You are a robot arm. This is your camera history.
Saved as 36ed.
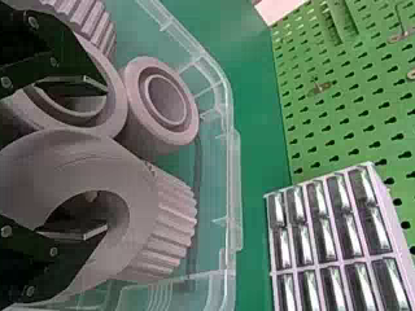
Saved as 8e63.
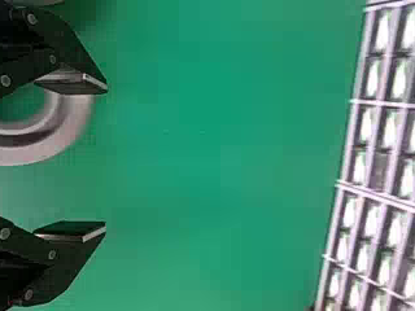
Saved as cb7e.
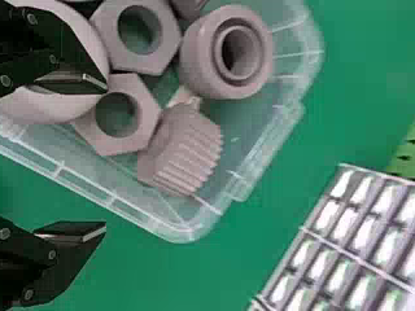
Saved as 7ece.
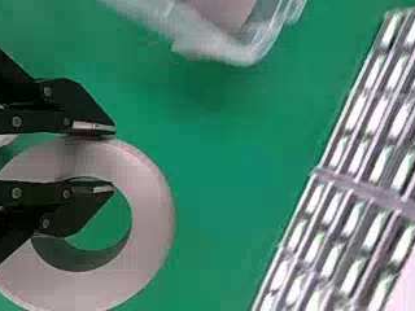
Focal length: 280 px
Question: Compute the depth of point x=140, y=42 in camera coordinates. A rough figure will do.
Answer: 0.36 meters

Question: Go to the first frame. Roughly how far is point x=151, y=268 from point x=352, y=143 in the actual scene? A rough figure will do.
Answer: 0.62 meters

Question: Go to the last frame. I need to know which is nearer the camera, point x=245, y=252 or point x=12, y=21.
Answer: point x=12, y=21

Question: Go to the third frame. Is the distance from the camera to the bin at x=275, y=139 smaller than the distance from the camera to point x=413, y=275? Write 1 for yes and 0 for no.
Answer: 1

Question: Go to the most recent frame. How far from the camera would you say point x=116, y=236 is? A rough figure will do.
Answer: 0.41 meters

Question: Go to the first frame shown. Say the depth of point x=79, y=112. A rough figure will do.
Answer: 0.21 meters

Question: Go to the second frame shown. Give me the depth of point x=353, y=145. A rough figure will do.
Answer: 0.51 meters

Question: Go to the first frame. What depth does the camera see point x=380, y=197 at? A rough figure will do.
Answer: 0.44 meters

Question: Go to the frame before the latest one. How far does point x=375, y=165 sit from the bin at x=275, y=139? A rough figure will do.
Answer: 0.46 meters

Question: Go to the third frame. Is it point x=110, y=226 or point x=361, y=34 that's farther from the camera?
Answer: point x=361, y=34

